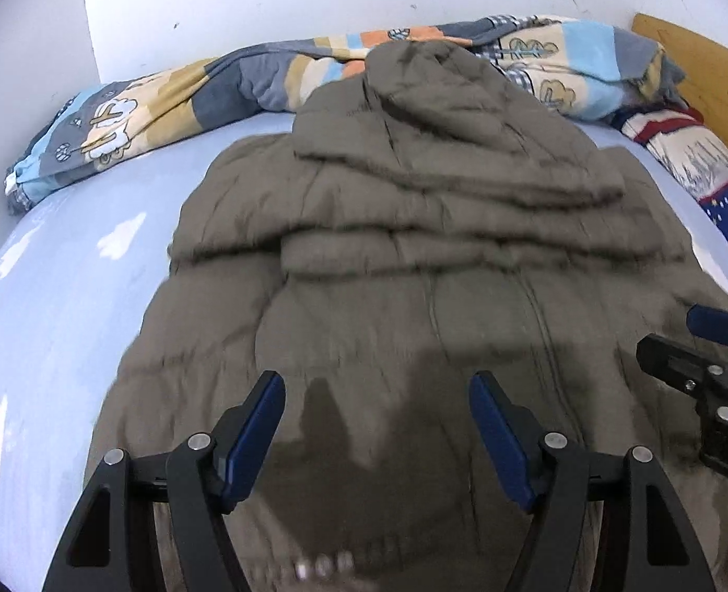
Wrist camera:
[request] Guess how far pixel x=412, y=219 is from the lens. No need to be exact.
[reply] 18 centimetres
[request] Guess how far pixel x=342, y=86 is from the lens. No need to be exact.
[reply] 26 centimetres
[request] Guess how far pixel x=636, y=370 is from the lens. No need to be exact.
[reply] 14 centimetres
[request] Guess how far pixel x=366, y=190 is from the lens. No need to be exact.
[reply] 18 centimetres
[request] Guess how far pixel x=426, y=137 is from the lens. No need to be exact.
[reply] 21 centimetres
[request] Guess how far pixel x=163, y=333 is from the lens. No need to be exact.
[reply] 16 centimetres
